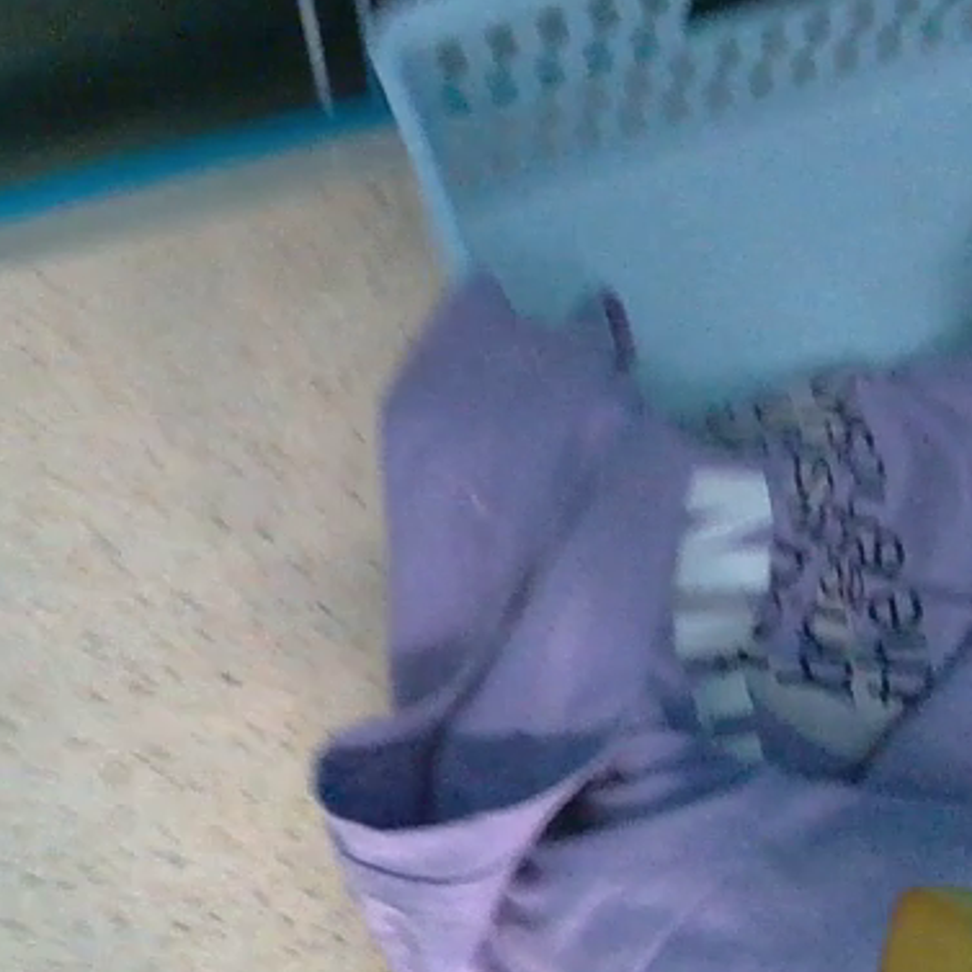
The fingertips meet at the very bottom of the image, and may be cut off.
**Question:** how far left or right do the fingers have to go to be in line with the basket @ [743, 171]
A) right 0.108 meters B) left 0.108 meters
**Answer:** A) right 0.108 meters

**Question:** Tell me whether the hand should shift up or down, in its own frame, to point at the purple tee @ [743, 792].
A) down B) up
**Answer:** A) down

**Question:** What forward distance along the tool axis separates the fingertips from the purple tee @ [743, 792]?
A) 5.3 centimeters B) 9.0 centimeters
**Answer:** B) 9.0 centimeters

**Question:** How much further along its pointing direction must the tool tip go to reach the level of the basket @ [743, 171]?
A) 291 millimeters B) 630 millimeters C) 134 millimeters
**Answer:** A) 291 millimeters

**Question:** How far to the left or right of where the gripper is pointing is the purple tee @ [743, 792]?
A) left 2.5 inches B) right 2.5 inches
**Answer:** B) right 2.5 inches

